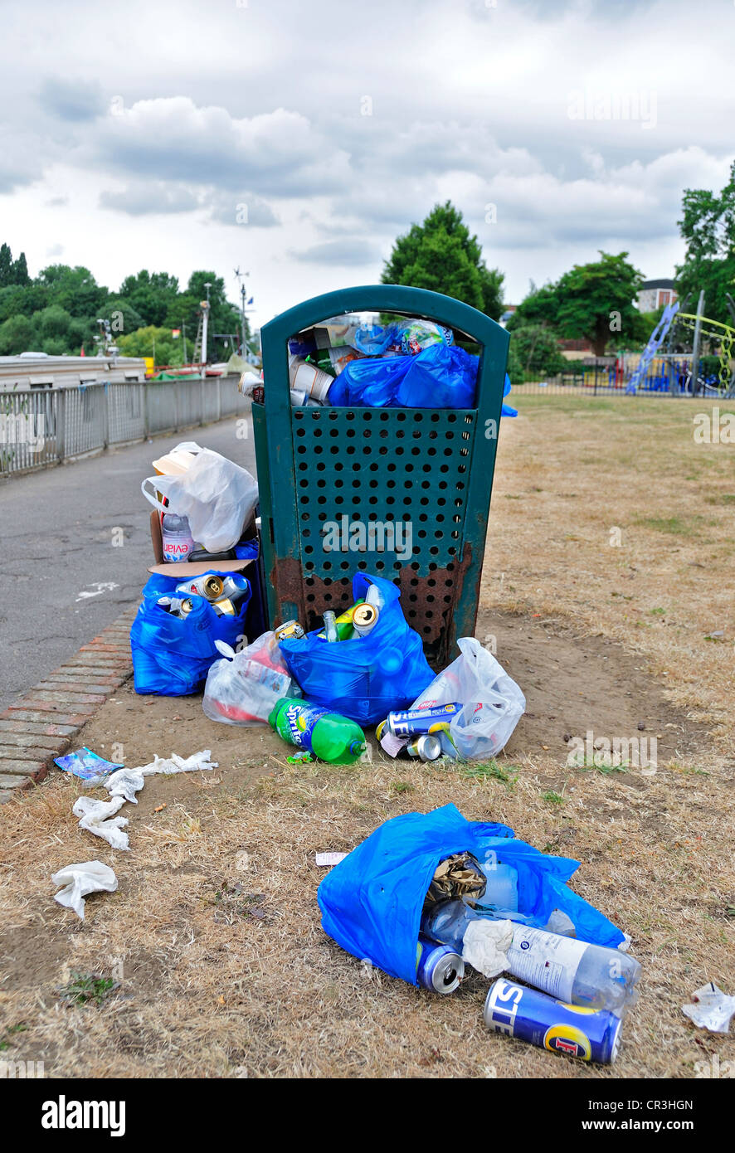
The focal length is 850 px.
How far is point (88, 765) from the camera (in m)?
3.150
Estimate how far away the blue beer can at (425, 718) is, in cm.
326.4
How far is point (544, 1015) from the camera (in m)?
1.896
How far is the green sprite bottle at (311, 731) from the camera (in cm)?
327.1
